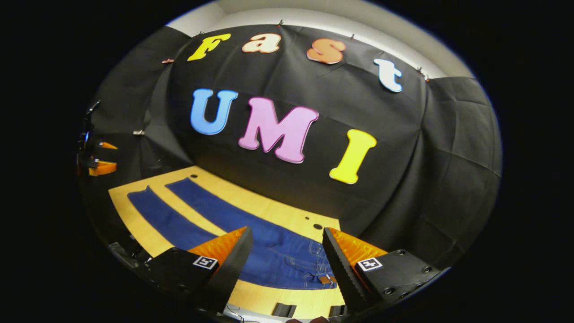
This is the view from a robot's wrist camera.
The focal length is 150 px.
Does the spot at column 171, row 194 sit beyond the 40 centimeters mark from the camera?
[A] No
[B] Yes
B

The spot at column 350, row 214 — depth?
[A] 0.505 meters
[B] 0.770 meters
B

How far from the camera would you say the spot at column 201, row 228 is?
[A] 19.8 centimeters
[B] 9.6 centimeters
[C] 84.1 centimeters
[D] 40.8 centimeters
D

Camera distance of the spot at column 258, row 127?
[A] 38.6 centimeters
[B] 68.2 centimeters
B

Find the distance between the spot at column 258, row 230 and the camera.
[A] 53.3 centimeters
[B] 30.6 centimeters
A

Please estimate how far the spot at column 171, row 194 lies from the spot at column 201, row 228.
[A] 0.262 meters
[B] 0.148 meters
A

